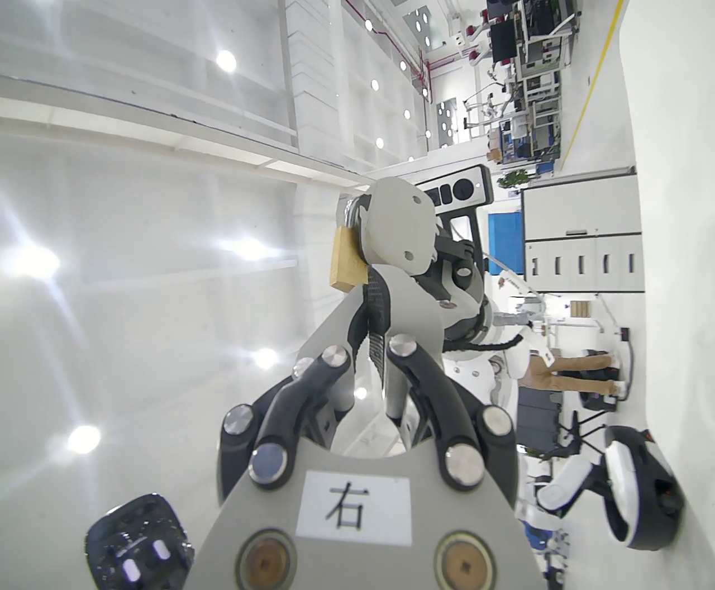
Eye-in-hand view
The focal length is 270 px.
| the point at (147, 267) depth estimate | 2.72 metres |
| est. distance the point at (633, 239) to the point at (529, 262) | 0.61 metres |
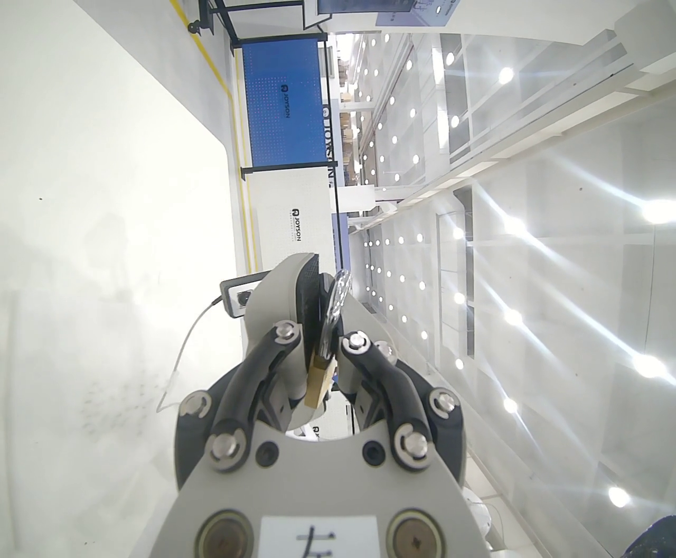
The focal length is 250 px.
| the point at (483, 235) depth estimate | 5.44 metres |
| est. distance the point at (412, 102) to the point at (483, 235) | 3.82 metres |
